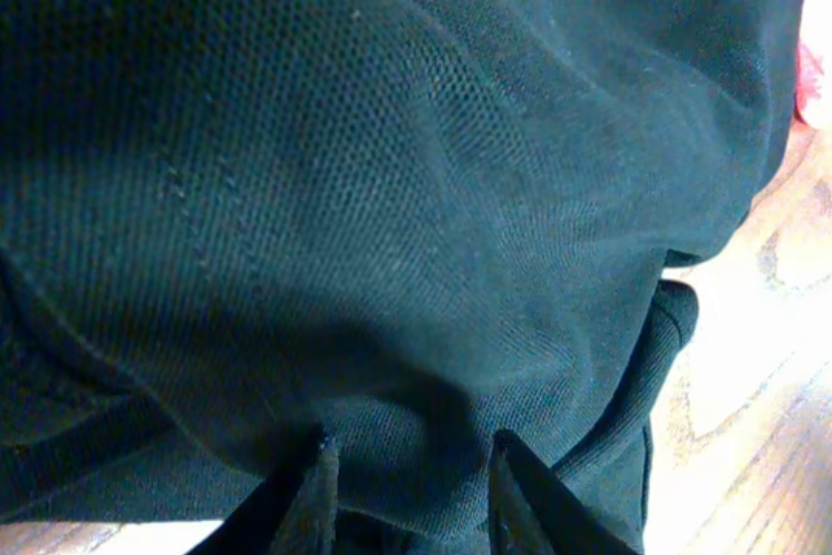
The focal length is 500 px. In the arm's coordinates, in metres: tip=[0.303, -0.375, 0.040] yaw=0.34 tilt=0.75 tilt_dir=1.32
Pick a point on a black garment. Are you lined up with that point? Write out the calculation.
Black garment: at (286, 214)
Going straight down, the gripper lands at: (374, 446)
Offset right in the image ≈ -0.026 m
Offset up in the image ≈ 0.040 m
Image right, in the arm's axes = (cos(yaw), sin(yaw)) = (cos(0.34), sin(0.34)) = (0.943, 0.333)
Image up, in the arm's axes = (-sin(yaw), cos(yaw)) = (-0.333, 0.943)
Move = offset right * image right + offset up * image up = -0.026 * (0.943, 0.333) + 0.040 * (-0.333, 0.943) = (-0.038, 0.029) m
New position = tip + move = (0.303, -0.375) + (-0.038, 0.029) = (0.265, -0.346) m
Distance to move = sqrt((-0.038)^2 + 0.029^2) = 0.048 m
Lined up (within 0.02 m)? 0.048 >= 0.02, so no
